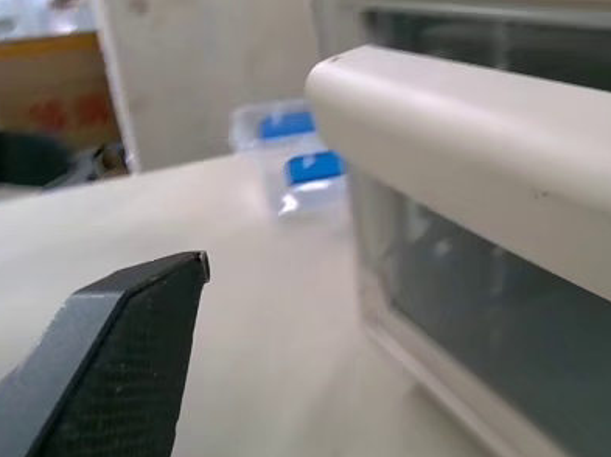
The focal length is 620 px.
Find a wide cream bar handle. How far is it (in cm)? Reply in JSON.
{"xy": [560, 173], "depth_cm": 9.6}
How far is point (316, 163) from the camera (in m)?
0.46
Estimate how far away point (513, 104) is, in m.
0.12
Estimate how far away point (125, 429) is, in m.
0.07
